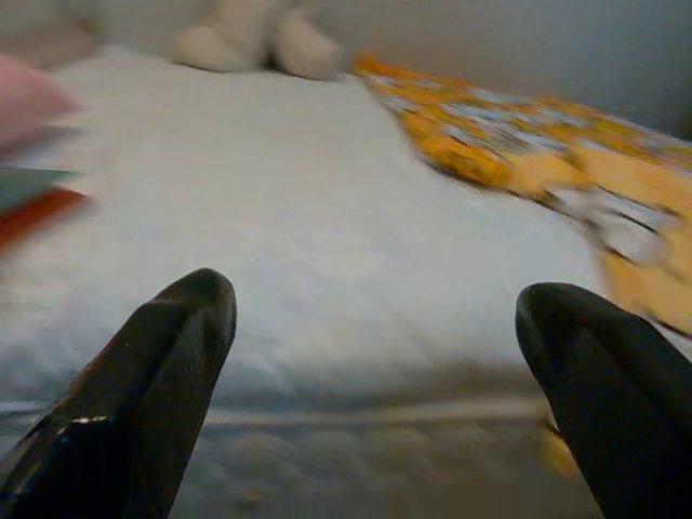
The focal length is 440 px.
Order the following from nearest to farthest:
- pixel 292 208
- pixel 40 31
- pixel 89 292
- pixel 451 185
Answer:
pixel 89 292 → pixel 292 208 → pixel 451 185 → pixel 40 31

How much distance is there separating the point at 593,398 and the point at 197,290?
0.245ft

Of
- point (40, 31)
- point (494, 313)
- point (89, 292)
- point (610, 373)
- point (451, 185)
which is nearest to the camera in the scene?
point (610, 373)

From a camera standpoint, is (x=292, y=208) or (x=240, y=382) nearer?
(x=240, y=382)

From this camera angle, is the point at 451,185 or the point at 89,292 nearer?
the point at 89,292

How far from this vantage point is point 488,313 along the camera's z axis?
45.6 cm

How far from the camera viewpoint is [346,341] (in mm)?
409

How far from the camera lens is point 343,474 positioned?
45.0 cm

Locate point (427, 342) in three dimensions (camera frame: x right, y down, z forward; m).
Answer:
(0.080, 0.083, 0.426)

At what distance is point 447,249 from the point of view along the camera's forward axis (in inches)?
20.47

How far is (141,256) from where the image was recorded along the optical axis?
42.2 cm

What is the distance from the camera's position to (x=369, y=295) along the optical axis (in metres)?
0.44

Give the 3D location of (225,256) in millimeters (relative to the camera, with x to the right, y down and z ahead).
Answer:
(-121, 0, 443)

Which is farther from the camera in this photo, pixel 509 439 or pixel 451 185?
pixel 451 185

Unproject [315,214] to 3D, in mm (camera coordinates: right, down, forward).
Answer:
(-37, -52, 541)

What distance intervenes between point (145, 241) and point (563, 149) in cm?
82.4

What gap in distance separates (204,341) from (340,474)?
1.384 feet

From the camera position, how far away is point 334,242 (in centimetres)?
49.7

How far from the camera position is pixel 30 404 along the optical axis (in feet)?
1.18

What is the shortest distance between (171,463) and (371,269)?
404mm

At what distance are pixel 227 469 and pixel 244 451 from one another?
0.03m

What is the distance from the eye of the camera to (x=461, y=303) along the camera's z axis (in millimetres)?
456

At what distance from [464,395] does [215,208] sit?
346 millimetres
